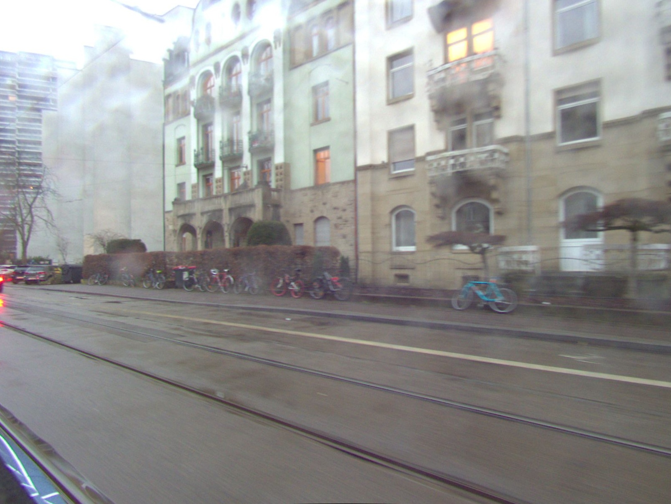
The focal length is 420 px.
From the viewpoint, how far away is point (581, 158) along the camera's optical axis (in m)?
14.5

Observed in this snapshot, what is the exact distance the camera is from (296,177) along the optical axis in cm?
2406

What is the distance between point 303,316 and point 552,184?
1043 centimetres

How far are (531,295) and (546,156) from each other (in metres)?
6.11

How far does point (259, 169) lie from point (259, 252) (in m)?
10.5

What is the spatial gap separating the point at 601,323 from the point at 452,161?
883 cm

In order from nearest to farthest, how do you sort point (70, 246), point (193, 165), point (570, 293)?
point (570, 293)
point (193, 165)
point (70, 246)

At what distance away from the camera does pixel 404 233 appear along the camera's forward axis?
20079 millimetres

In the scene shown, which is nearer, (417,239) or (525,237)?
(525,237)

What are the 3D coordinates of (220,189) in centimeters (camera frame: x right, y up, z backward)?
(-765, 403, -2813)

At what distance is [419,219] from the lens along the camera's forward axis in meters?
18.8

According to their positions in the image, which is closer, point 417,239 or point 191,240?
point 417,239

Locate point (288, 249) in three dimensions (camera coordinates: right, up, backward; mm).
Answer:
(-1936, 96, -17463)

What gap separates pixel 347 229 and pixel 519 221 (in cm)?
864

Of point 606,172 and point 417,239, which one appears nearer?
point 606,172

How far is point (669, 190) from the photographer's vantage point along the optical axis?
12.4 m

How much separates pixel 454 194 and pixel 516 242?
3.19 metres

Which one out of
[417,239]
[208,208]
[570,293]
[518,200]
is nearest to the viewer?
[570,293]

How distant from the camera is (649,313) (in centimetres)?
834

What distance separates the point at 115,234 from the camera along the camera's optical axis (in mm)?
44625

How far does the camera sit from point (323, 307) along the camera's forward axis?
12.7 m

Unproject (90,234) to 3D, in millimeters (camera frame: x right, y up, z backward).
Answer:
(-27907, 1954, -48529)

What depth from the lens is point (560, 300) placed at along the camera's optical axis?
35.3 ft
